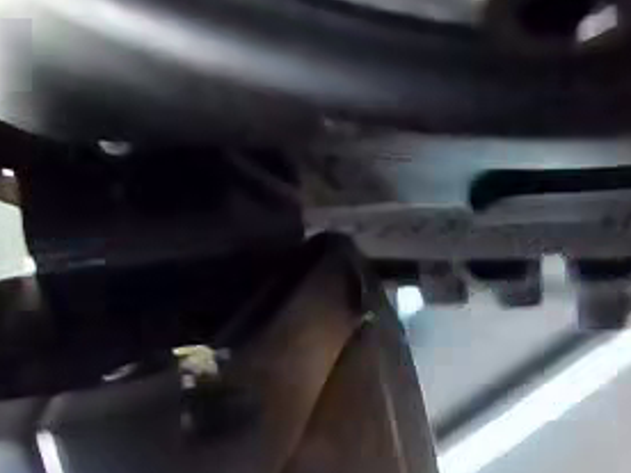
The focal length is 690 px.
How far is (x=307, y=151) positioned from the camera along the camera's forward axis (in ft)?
0.22

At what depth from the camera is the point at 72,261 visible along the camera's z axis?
0.07 metres

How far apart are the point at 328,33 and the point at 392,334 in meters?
0.03

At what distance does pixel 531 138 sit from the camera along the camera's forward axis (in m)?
0.06

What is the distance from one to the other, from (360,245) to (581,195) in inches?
1.17

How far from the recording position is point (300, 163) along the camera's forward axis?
7.0cm

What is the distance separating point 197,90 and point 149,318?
0.02 meters

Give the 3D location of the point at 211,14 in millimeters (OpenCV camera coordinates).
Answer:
(-7, -17, 60)

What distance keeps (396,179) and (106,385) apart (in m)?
0.03

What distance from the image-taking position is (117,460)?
0.05 m

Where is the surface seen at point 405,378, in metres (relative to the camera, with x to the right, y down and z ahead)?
(0.010, 0.017, 0.080)

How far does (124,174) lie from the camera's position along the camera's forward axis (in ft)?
0.24

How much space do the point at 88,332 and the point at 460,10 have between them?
4.2 cm

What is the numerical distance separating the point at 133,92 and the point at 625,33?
0.04 metres

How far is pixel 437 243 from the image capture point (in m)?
0.09

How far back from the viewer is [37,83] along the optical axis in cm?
7.0

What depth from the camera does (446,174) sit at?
0.07m

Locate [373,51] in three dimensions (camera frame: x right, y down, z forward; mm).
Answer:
(5, -15, 60)
